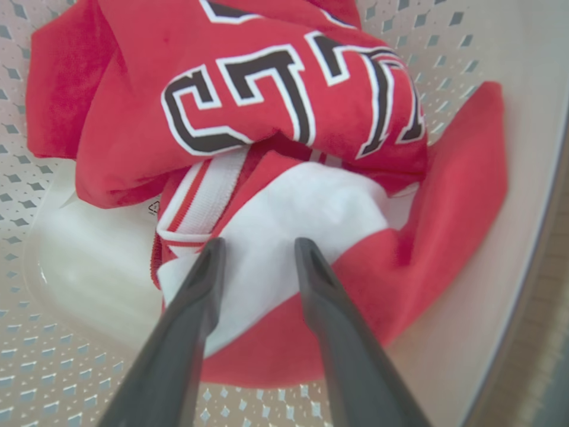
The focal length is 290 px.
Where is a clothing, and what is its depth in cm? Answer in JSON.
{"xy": [233, 105], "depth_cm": 9.8}
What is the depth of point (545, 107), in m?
0.090
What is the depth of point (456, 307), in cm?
9.1
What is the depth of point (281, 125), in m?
0.098
